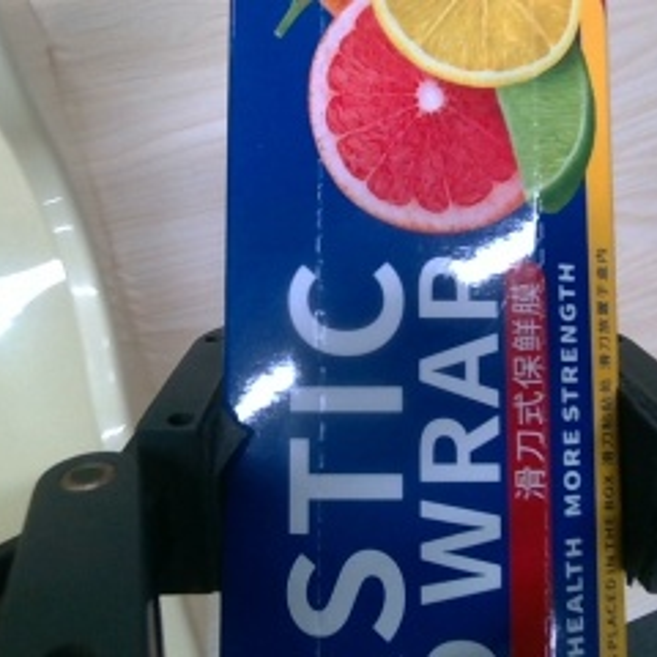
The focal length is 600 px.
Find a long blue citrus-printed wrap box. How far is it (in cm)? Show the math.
Location: (422, 535)
Edges: (228, 328), (614, 328)
Apparent size = 614 - 228 = 386 px
Actual size ≈ 5.2 cm
Depth = focal length × actual size / apparent size = 600 × 5.2 / 386 = 8.1 cm
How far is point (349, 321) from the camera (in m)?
0.08
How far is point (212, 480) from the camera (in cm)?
7.3
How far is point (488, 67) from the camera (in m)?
0.08
